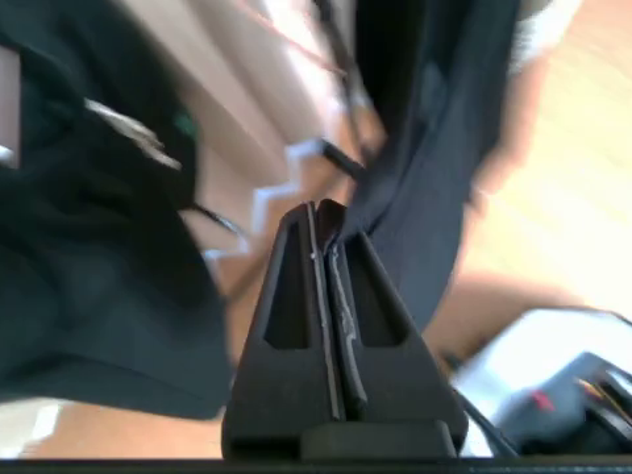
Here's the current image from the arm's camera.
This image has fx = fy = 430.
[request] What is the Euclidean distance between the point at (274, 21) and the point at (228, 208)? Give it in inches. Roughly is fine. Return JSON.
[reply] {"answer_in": 21}
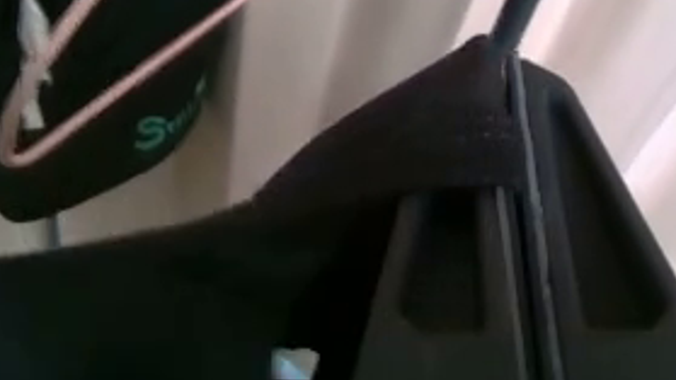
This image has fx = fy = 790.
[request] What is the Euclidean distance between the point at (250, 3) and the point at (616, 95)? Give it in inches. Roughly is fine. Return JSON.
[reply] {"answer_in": 14}
